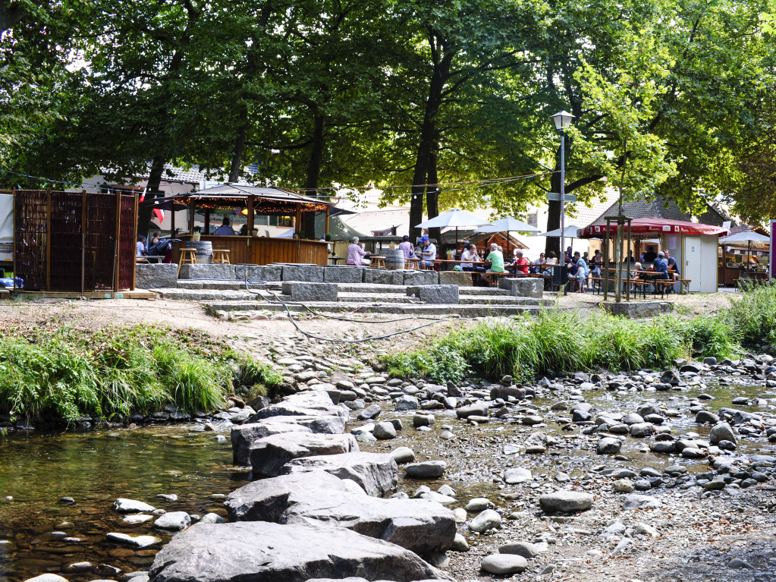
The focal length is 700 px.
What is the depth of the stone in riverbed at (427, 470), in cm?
589.1
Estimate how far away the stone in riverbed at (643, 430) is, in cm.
722.9
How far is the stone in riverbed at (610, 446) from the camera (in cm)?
658.2
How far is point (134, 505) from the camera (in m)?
4.938
